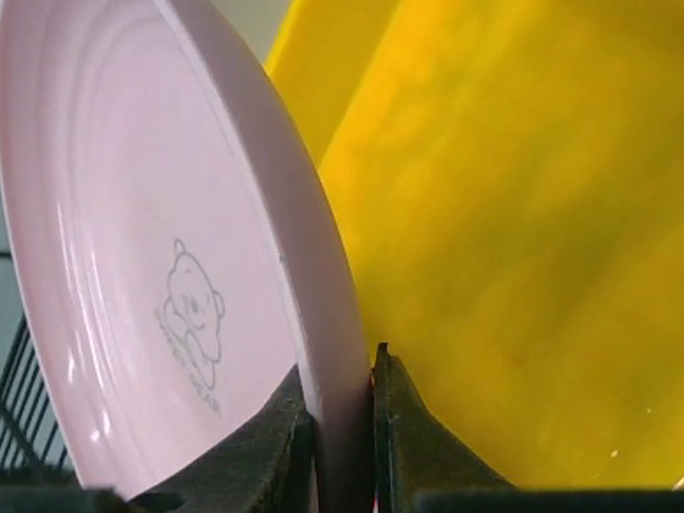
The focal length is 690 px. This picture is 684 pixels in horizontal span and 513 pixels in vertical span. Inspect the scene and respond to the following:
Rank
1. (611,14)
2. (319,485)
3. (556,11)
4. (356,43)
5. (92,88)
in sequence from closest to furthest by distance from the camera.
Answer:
(319,485), (92,88), (611,14), (556,11), (356,43)

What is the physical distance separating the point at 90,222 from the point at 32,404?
386 mm

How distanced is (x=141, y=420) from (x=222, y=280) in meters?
0.089

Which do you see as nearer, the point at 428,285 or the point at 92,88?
the point at 92,88

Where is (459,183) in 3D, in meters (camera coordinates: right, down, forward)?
(0.062, -0.038, 0.362)

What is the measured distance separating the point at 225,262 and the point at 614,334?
7.27 inches

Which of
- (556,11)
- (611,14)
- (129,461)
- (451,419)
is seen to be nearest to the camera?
(129,461)

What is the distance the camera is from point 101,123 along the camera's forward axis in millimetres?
221

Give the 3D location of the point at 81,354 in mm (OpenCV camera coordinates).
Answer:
(-98, 37, 263)

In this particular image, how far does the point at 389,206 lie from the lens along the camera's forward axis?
1.305ft

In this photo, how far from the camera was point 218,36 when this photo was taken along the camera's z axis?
0.121 metres

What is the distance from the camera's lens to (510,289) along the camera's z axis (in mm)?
333

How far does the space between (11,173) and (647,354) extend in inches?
10.03

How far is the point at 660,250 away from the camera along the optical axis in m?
0.281

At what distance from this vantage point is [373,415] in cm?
12.2

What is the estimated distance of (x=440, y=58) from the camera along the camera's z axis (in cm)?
38.0

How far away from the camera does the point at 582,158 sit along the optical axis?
0.311 m

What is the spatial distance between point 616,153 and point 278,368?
19.8 centimetres

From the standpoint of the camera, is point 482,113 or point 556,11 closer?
point 556,11

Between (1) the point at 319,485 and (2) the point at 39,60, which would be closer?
(1) the point at 319,485

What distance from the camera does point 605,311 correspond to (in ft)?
0.970

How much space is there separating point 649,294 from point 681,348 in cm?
2.6

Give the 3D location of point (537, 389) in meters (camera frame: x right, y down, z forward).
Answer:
(0.091, 0.062, 0.316)
